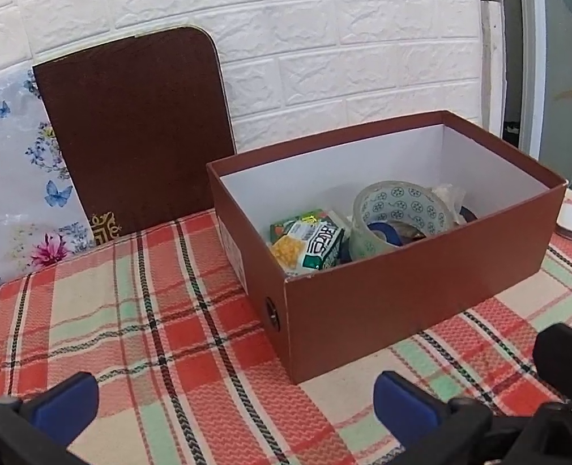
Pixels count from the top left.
depth excess of point (103, 257) over the plaid tablecloth located at (156, 317) (inches)	3.5
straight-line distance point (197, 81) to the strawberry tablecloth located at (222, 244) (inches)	not visible
tape roll position in the image	(402, 212)
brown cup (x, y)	no brown cup visible
open brown box position in the image	(417, 300)
